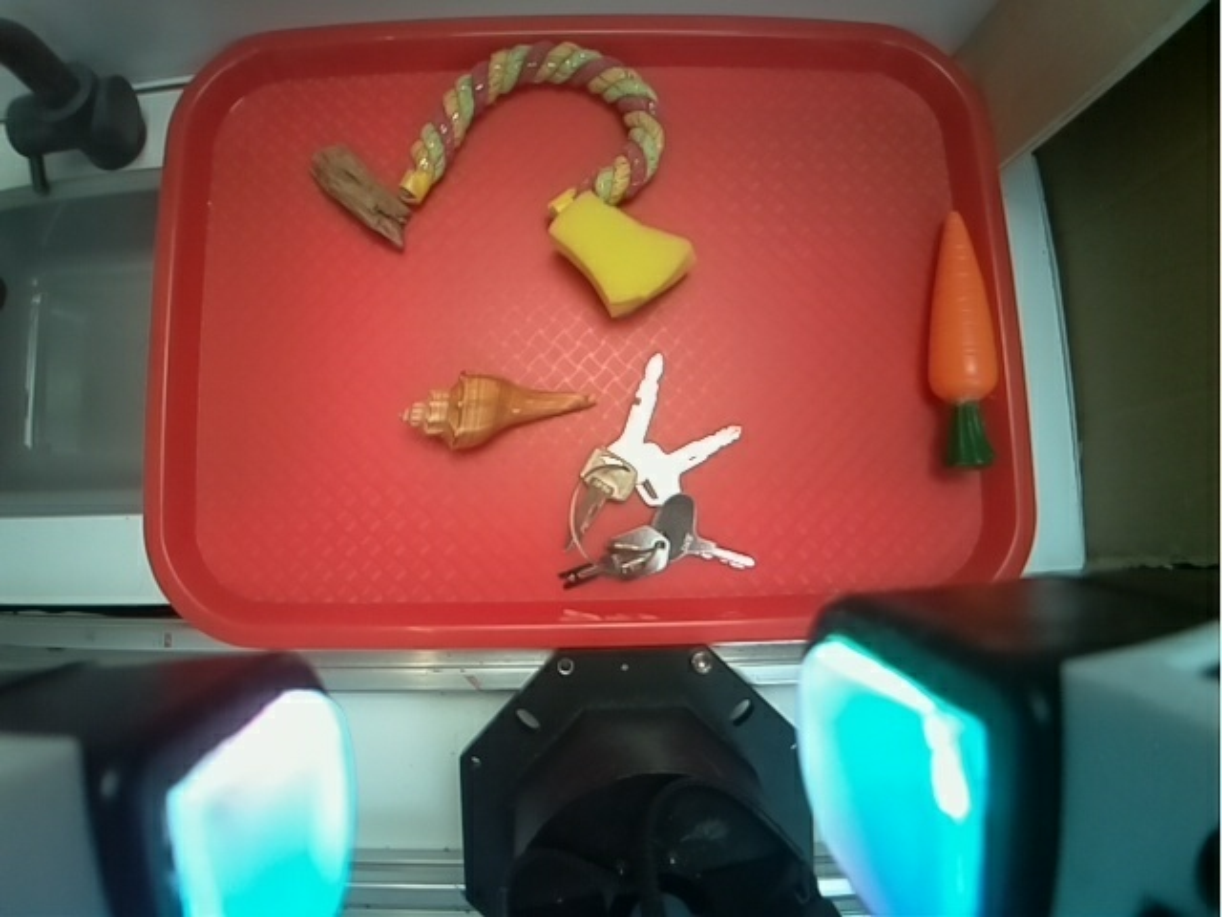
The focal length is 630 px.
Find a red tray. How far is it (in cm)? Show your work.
Location: (210, 289)
Endpoints: (153, 334), (1016, 334)
Apparent size = 1016 - 153 = 863 px
Actual size ~ 40.1 cm
Distance from the camera = focal length * actual size / apparent size = 630 * 40.1 / 863 = 29.3 cm
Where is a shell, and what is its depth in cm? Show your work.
Location: (487, 411)
Endpoints: (485, 375), (505, 431)
Apparent size = sqrt((505 - 485)**2 + (431 - 375)**2) = 59 px
Actual size ~ 2.5 cm
Distance from the camera = focal length * actual size / apparent size = 630 * 2.5 / 59 = 26.7 cm
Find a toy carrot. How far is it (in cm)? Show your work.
Location: (963, 325)
Endpoints: (928, 341), (993, 341)
Apparent size = 993 - 928 = 65 px
Actual size ~ 2.8 cm
Distance from the camera = focal length * actual size / apparent size = 630 * 2.8 / 65 = 27.1 cm
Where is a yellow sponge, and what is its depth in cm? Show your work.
Location: (623, 260)
Endpoints: (581, 194), (662, 293)
Apparent size = sqrt((662 - 581)**2 + (293 - 194)**2) = 128 px
Actual size ~ 5.6 cm
Distance from the camera = focal length * actual size / apparent size = 630 * 5.6 / 128 = 27.6 cm
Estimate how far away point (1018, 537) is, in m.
0.280
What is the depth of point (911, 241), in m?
0.304
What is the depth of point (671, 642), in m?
0.276
